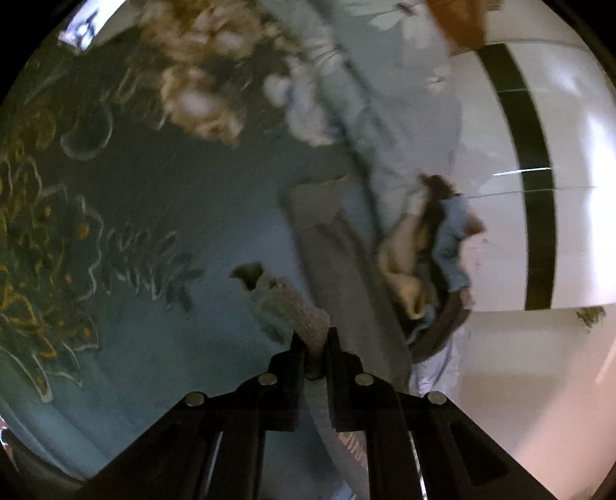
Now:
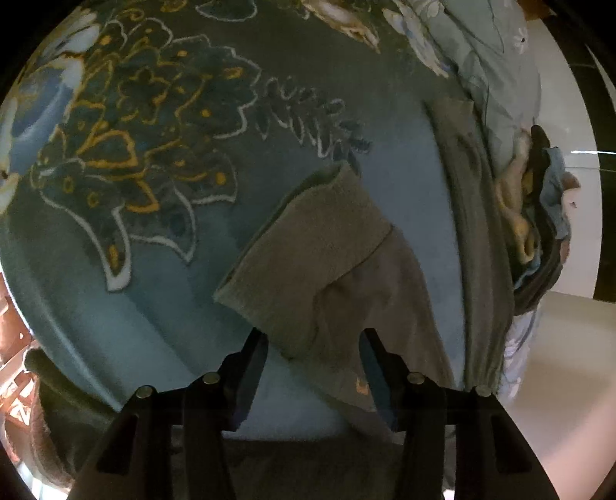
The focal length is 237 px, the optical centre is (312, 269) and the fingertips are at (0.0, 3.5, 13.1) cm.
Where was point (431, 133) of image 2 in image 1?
[287, 227]
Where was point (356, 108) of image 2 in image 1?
[191, 235]
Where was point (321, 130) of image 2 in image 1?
[154, 273]
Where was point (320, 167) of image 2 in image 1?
[155, 308]
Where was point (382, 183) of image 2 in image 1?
[217, 304]
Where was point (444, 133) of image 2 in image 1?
[300, 226]
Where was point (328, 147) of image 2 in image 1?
[161, 288]
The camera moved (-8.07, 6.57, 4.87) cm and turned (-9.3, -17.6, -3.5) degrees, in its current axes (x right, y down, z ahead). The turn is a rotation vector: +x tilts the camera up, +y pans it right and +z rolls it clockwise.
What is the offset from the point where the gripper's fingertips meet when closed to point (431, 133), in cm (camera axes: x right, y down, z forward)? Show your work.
Same point in image 1: (287, 227)
Lens distortion: too large to triangulate
Depth by eye ≈ 22.1 cm
Right of the camera ≈ 14.2 cm
Down from the camera ≈ -16.2 cm
From the fingertips = (right, down, depth) − fingertips = (14.2, -16.2, 22.1) − (0.0, 3.5, 13.1) = (14.2, -19.7, 9.0) cm
Between the fingers? no
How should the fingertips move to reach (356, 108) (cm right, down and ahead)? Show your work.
Same point in image 1: (191, 235)
Lens distortion: too large to triangulate
Depth by eye ≈ 16.0 cm
Right of the camera ≈ 3.6 cm
Down from the camera ≈ -13.3 cm
From the fingertips = (right, down, depth) − fingertips = (3.6, -13.3, 16.0) − (0.0, 3.5, 13.1) = (3.6, -16.8, 2.9) cm
Between the fingers? no
